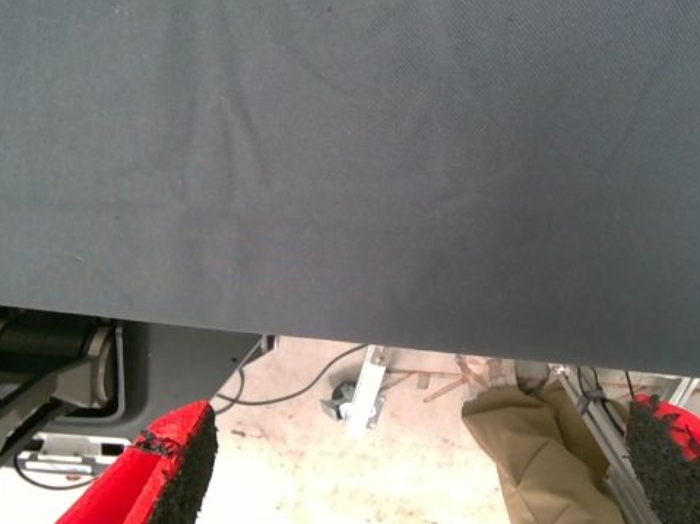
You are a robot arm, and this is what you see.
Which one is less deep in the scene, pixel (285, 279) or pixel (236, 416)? pixel (285, 279)
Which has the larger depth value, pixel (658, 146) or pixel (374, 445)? pixel (374, 445)
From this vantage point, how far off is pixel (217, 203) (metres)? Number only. 0.222
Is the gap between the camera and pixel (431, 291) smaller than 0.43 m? yes
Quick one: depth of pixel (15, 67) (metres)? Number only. 0.202
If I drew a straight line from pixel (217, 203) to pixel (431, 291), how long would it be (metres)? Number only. 0.095
